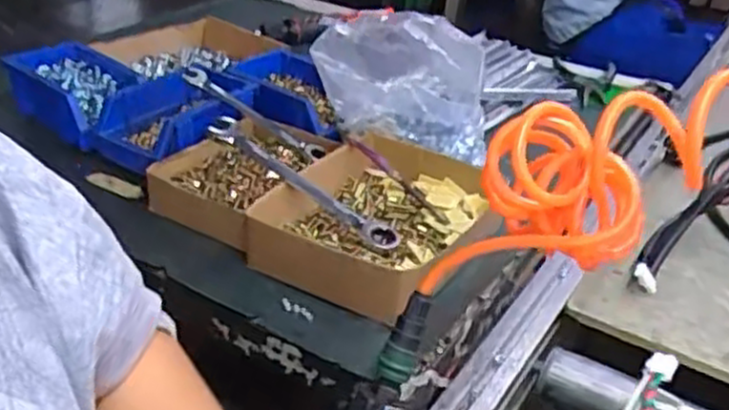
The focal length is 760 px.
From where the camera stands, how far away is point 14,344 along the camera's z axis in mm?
276

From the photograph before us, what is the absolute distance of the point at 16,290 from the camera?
10.89 inches

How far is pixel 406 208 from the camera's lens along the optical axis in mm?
751

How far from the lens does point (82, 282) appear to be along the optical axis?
0.324 meters

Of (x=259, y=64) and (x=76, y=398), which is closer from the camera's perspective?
(x=76, y=398)

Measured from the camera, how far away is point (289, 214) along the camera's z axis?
2.367ft

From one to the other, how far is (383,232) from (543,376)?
0.187 metres

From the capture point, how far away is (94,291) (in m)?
0.333

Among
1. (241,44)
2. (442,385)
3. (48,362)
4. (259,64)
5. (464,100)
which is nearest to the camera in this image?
(48,362)

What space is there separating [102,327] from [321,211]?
1.272 feet

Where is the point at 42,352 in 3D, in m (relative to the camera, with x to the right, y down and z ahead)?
(-0.123, 0.056, 0.293)

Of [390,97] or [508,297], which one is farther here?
[390,97]

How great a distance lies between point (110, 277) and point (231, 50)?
782 mm

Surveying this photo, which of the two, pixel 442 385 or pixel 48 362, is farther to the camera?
pixel 442 385

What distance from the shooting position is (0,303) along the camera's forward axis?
0.269 metres

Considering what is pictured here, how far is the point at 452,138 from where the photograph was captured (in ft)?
2.663

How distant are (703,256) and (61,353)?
2.198 feet

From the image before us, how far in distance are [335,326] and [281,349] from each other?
0.161 feet

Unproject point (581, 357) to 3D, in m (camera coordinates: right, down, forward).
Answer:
(0.189, 0.133, 0.666)

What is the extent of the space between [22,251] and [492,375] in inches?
17.29

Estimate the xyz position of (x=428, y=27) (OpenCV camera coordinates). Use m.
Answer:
(0.065, -0.179, 0.771)

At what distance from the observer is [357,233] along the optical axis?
0.696 m

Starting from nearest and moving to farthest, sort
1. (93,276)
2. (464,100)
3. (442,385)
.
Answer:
(93,276)
(442,385)
(464,100)
